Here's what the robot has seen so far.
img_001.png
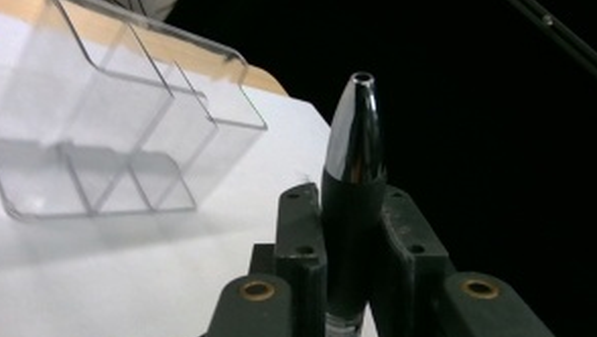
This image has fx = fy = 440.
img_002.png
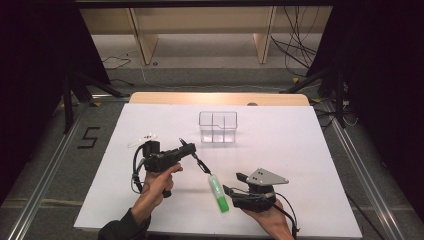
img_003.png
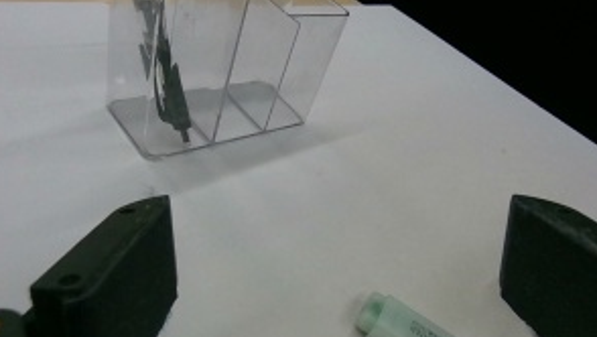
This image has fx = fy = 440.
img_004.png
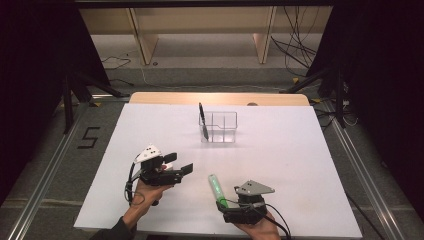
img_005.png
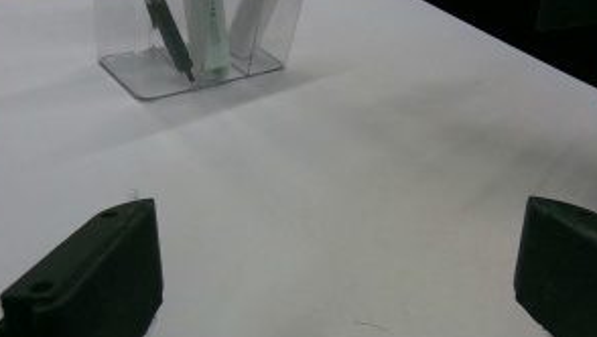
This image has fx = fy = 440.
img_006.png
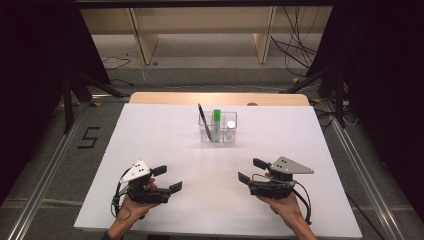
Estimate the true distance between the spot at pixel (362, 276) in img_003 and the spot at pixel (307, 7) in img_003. roughly 0.177 m
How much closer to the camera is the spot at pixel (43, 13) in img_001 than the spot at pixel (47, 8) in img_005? 0.125 m
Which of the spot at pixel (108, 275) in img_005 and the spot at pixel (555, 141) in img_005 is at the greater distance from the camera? the spot at pixel (555, 141) in img_005
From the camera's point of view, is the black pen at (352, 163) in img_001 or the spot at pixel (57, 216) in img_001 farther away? the spot at pixel (57, 216) in img_001
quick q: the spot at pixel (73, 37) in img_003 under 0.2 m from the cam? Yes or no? no
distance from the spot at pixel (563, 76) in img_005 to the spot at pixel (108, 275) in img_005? roughly 0.560 m
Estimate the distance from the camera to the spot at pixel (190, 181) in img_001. roughly 0.288 m
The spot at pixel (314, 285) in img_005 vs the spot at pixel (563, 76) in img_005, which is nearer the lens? the spot at pixel (314, 285) in img_005
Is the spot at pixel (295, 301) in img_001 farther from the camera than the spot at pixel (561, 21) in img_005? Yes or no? no
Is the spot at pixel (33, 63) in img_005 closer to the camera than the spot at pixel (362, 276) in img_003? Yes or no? no
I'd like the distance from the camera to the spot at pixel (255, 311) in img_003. roughly 0.198 m
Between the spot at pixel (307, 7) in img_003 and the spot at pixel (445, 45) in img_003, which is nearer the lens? the spot at pixel (307, 7) in img_003
